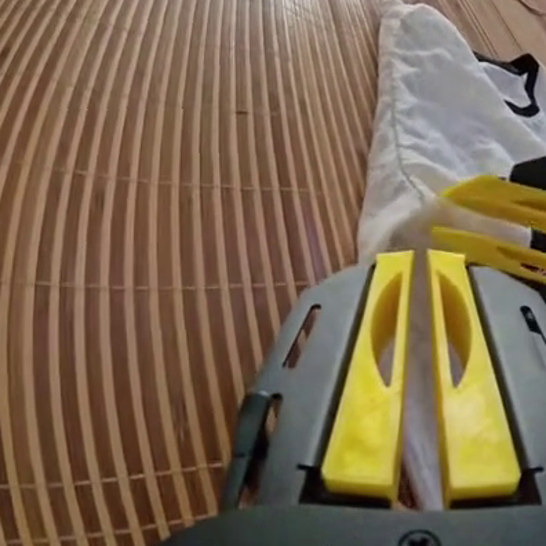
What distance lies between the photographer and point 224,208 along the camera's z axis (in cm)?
24.8

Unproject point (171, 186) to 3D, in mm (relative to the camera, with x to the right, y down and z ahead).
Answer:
(-65, -52, 242)

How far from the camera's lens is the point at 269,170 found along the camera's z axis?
27.1 cm

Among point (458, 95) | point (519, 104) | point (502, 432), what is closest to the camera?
point (502, 432)

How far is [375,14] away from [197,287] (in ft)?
1.411

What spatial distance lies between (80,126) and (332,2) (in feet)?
1.125

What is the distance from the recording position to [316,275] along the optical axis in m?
0.245

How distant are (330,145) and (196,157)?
0.110 m

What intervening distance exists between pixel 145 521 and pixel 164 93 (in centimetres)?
26.0

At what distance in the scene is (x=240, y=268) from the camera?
0.234 meters

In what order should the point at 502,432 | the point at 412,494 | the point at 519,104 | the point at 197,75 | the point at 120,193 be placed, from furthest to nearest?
the point at 519,104 > the point at 197,75 > the point at 120,193 > the point at 412,494 > the point at 502,432

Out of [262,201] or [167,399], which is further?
[262,201]

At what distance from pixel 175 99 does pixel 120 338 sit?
168 mm

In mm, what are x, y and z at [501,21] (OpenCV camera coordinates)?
(461, -572, 641)

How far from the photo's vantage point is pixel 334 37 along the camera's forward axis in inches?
14.55

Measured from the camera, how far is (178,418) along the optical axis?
7.48 inches

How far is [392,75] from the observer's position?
32.9 cm

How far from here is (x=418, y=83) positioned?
0.338 m

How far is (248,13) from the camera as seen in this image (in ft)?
1.105

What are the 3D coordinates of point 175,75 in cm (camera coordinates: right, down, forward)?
(-8.2, -14.5, 27.8)

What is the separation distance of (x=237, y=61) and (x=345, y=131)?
111mm

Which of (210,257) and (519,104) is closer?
(210,257)

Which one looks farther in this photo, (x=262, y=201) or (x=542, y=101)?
(x=542, y=101)
